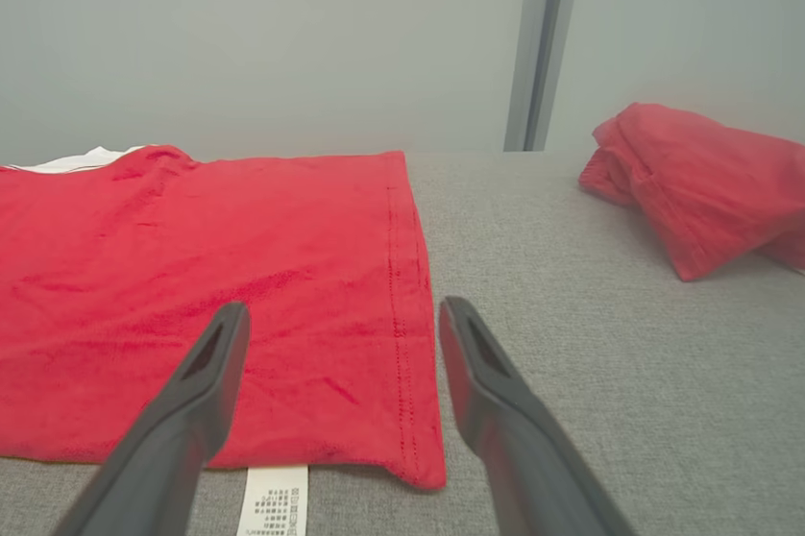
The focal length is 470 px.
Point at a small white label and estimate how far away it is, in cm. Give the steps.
Location: (271, 504)
Endpoints: (243, 505), (307, 508)
Apparent span = √((307 − 243)² + (508 − 505)²) = 64 px
Actual span ≈ 2.5 cm
Depth = focal length × actual span / apparent span = 470 × 2.5 / 64 = 18.4 cm
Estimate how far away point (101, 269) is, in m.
0.300
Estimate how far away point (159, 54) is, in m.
0.731
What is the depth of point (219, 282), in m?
0.281
